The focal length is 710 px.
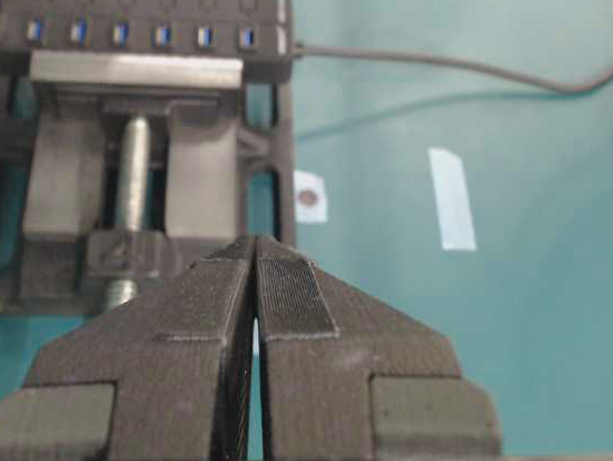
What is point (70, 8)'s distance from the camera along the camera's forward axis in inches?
12.92

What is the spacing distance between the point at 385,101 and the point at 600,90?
0.132 m

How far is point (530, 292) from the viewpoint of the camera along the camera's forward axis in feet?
1.182

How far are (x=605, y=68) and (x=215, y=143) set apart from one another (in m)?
0.250

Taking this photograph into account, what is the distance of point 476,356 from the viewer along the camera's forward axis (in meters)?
0.342

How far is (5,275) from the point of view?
0.324m

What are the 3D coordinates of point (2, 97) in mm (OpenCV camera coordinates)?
(-157, -69, 358)

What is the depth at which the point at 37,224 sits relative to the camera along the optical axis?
1.006 ft

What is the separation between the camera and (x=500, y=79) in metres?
0.420

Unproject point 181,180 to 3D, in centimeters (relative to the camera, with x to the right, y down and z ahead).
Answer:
(-5.8, -2.3, 32.9)

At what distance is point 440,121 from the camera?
1.311 feet

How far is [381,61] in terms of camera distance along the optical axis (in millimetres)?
414

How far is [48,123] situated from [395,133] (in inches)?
7.18

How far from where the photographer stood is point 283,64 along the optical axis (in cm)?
33.6

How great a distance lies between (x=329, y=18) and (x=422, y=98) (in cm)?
7.6

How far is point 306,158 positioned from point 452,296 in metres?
0.104

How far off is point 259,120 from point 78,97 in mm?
102

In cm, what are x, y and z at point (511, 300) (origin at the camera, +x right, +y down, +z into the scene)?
(10.2, 3.5, 35.7)
